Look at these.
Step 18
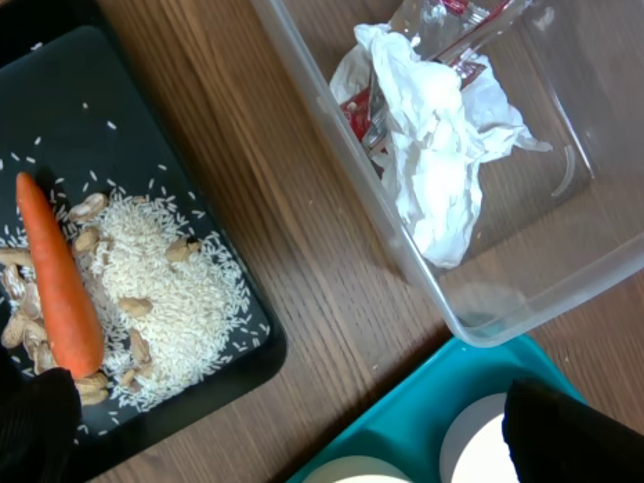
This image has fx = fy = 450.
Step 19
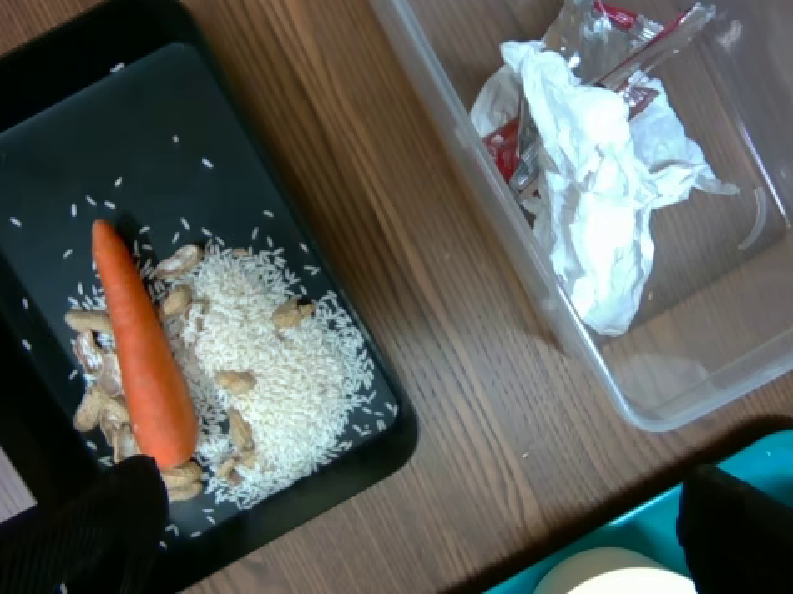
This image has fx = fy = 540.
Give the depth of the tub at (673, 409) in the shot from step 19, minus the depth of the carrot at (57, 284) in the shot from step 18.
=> -0.047 meters
